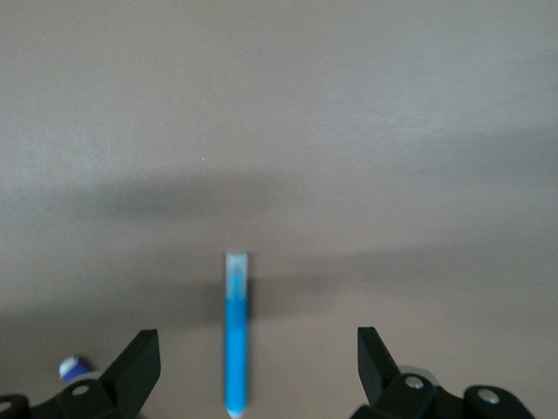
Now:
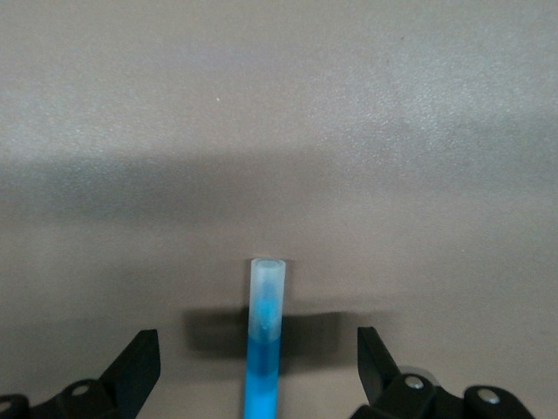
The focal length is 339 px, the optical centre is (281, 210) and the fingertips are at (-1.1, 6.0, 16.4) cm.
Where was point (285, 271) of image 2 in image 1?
[247, 260]
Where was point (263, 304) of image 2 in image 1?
[234, 279]
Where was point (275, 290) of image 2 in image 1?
[241, 271]
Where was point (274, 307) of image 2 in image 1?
[241, 280]
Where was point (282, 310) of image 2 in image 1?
[246, 283]
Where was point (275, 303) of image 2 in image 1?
[241, 279]
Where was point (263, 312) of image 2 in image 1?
[234, 284]
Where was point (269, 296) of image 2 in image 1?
[238, 275]
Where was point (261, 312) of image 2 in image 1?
[234, 285]
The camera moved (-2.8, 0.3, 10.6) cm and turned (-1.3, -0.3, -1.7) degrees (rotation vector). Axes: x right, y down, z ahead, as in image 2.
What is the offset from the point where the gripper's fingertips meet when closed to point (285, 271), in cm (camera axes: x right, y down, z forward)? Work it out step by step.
In image 1: (247, 260)
Lens distortion: small
With the camera's turn undone = (247, 260) rotated by (1.3, 0.3, 1.7) degrees = (248, 251)
Shift in x = 248 − 285 = -37 px
Pixels from centre = 248 − 281 = -33 px
Depth = (focal length × move right − pixels from centre × move ahead) ÷ shift = (339 × (-2.8) − (-33) × 10.6) ÷ (-37) = (-949.2 − (-349.8)) ÷ (-37) = -599.4 ÷ (-37) = 16.2 cm
Right of the camera = (x − centre x) × depth ÷ focal length = (285 − 281) × 16.2 ÷ 339 = 0.2 cm
Down from the camera = (y − centre y) × depth ÷ focal length = (271 − 210) × 16.2 ÷ 339 = 2.9 cm
From the fingertips = (right, down, depth) − fingertips = (0.2, 2.9, 16.2) − (-1.1, 6.0, 16.4) = (1.3, -3.1, -0.2) cm
Between the fingers? no
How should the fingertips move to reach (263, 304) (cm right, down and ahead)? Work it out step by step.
In image 1: (234, 279)
Lens distortion: small
With the camera's turn undone = (234, 279) rotated by (1.3, 0.3, 1.7) degrees = (234, 270)
Shift in y = 270 − 304 = -34 px
Pixels from centre = 270 − 210 = 60 px
Depth = (focal length × move down − pixels from centre × move ahead) ÷ shift = (339 × 0.3 − 60 × 10.6) ÷ (-34) = (101.7 − 636) ÷ (-34) = -534.3 ÷ (-34) = 15.7 cm
Right of the camera = (x − centre x) × depth ÷ focal length = (263 − 281) × 15.7 ÷ 339 = -0.8 cm
Down from the camera = (y − centre y) × depth ÷ focal length = (304 − 210) × 15.7 ÷ 339 = 4.4 cm
From the fingertips = (right, down, depth) − fingertips = (-0.8, 4.4, 15.7) − (-1.1, 6.0, 16.4) = (0.3, -1.6, -0.7) cm
Between the fingers? maybe
